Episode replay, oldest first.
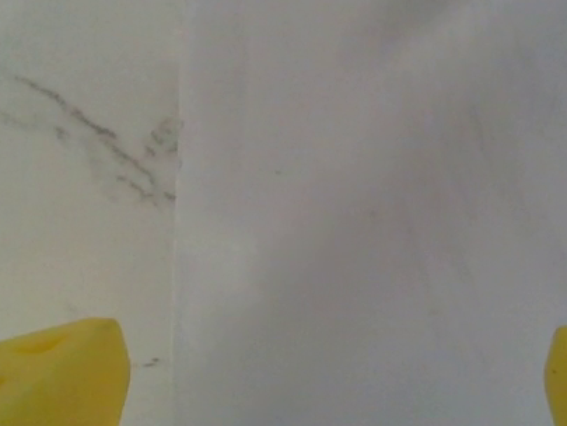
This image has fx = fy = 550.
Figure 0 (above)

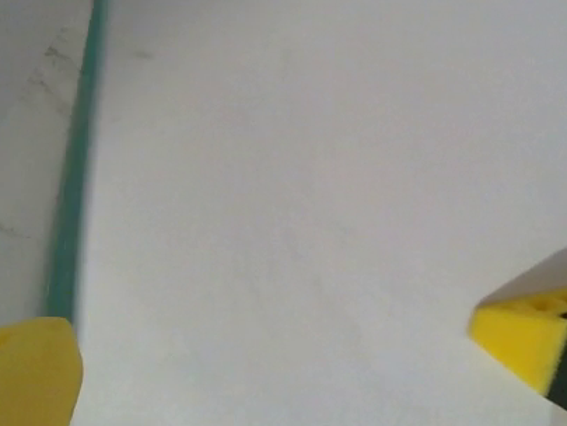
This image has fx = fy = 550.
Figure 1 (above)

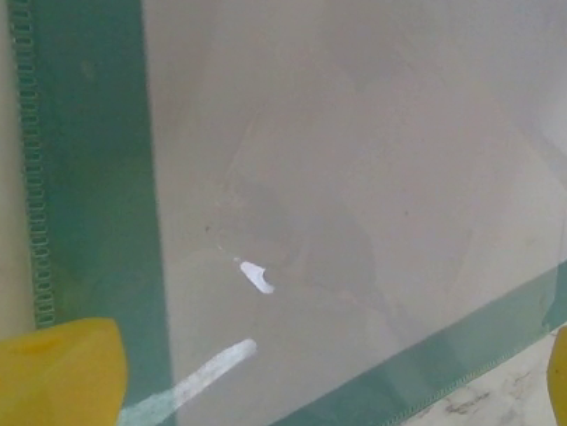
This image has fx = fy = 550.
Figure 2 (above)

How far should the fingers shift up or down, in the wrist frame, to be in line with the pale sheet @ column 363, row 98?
22 millimetres up.

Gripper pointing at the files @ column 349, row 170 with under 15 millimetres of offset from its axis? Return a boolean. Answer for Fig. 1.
False

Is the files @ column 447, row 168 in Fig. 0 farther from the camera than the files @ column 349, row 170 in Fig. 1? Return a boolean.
False

